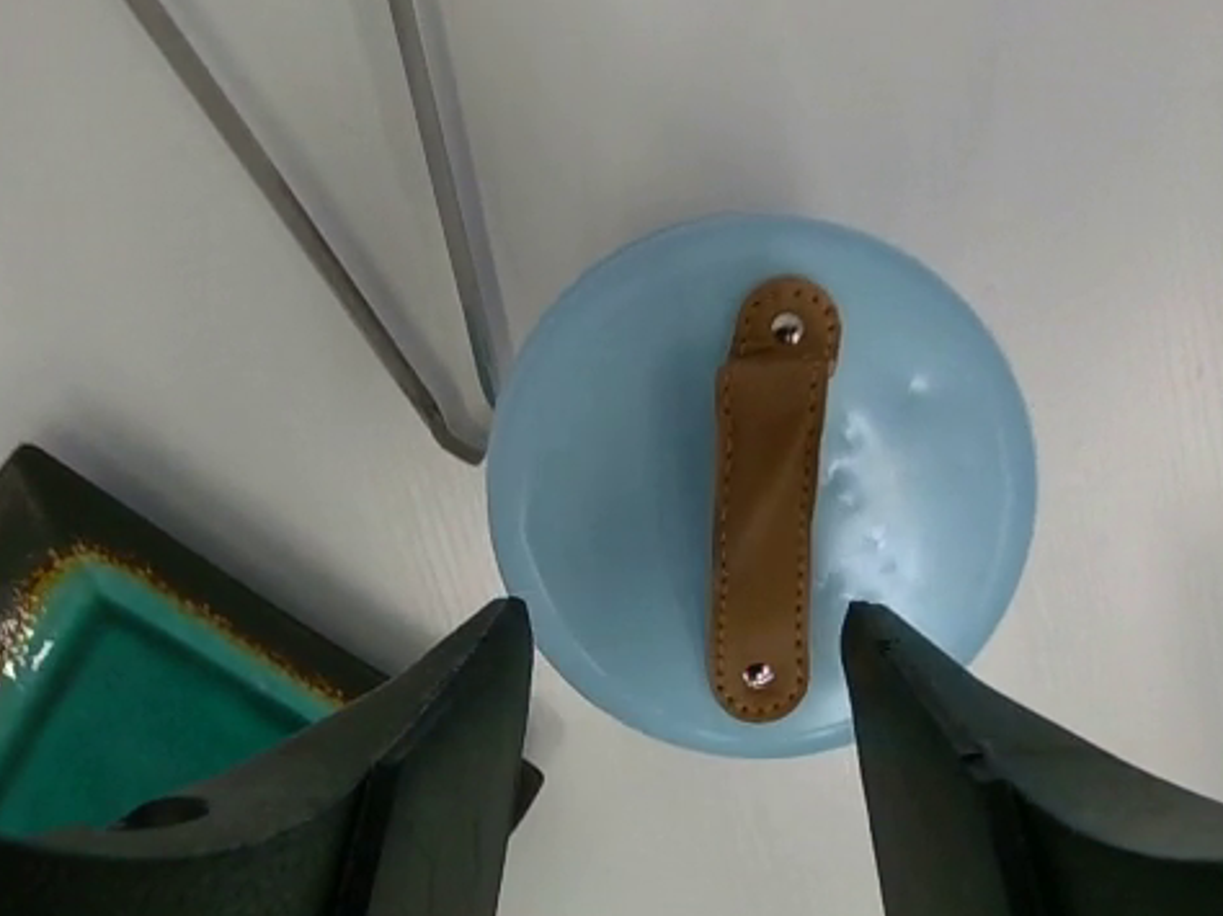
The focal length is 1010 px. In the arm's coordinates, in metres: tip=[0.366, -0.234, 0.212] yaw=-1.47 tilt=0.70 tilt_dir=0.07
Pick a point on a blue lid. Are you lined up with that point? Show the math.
Blue lid: pixel (605, 427)
Going straight down, the gripper lands at: (691, 564)
Error right in the picture ~ -0.016 m
Error up in the picture ~ 0.026 m
Picture right, in the arm's axes = (cos(yaw), sin(yaw)) = (cos(-1.47), sin(-1.47)) = (0.101, -0.995)
Picture up, in the arm's axes = (-sin(yaw), cos(yaw)) = (0.995, 0.101)
Move = error right * picture right + error up * picture up = -0.016 * (0.101, -0.995) + 0.026 * (0.995, 0.101) = (0.024, 0.019) m
Goal = tip + move = (0.366, -0.234) + (0.024, 0.019) = (0.390, -0.215) m
Length of the move = sqrt(0.024**2 + 0.019**2) = 0.031 m
Lined up (within 0.02 m)? 0.031 >= 0.02, so no
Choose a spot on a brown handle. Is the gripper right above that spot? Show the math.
Brown handle: pixel (788, 336)
Going straight down, the gripper lands at: (691, 564)
Error right in the picture ~ 0.016 m
Error up in the picture ~ 0.043 m
Picture right, in the arm's axes = (cos(yaw), sin(yaw)) = (cos(-1.47), sin(-1.47)) = (0.101, -0.995)
Picture up, in the arm's axes = (-sin(yaw), cos(yaw)) = (0.995, 0.101)
Move = error right * picture right + error up * picture up = 0.016 * (0.101, -0.995) + 0.043 * (0.995, 0.101) = (0.044, -0.012) m
Goal = tip + move = (0.366, -0.234) + (0.044, -0.012) = (0.410, -0.246) m
Length of the move = sqrt(0.044**2 + (-0.012)**2) = 0.046 m
Lined up (within 0.02 m)? 0.046 >= 0.02, so no
